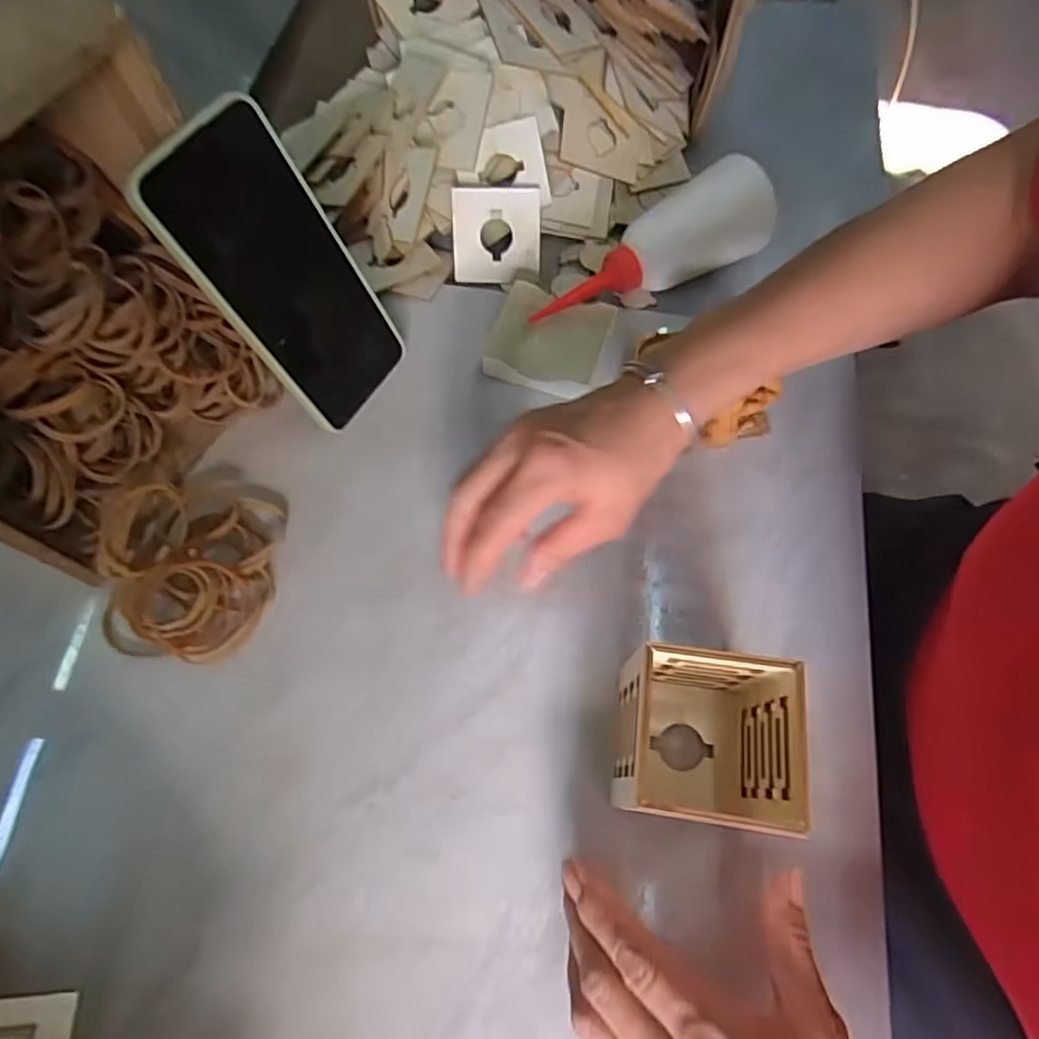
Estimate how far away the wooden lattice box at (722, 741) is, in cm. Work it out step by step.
Opposite edges: (614, 739), (807, 739)
Physical size ≈ 9.1 cm
Size in pixels = 807 - 614 = 193 px
Focal length ≈ 630 px
Distance from the camera = focal length · physical size / size in pixels = 630 · 9.1 / 193 = 29.7 cm
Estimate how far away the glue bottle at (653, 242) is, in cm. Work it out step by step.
Opposite edges: (531, 322), (757, 162)
Physical size ≈ 19.1 cm
Size in pixels = √((757 - 531)² + (322 - 162)²) = 277 px
Distance from the camera = focal length · physical size / size in pixels = 630 · 19.1 / 277 = 43.4 cm
